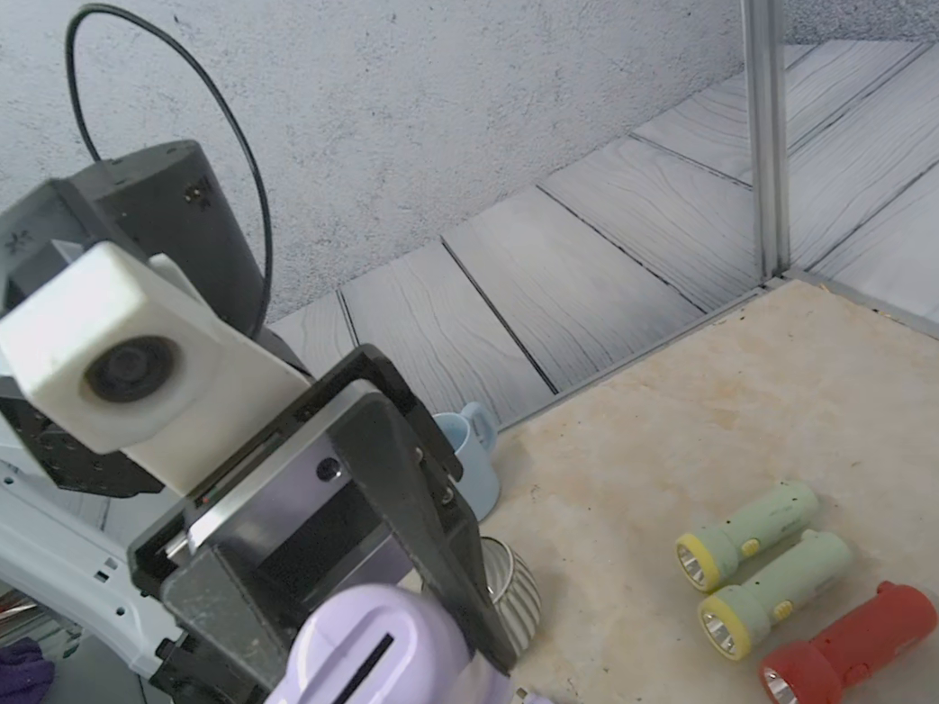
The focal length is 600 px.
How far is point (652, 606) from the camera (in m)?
0.504
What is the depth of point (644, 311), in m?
0.796
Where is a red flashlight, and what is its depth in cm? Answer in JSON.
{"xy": [808, 672], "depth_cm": 38.8}
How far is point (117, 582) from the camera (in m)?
0.426
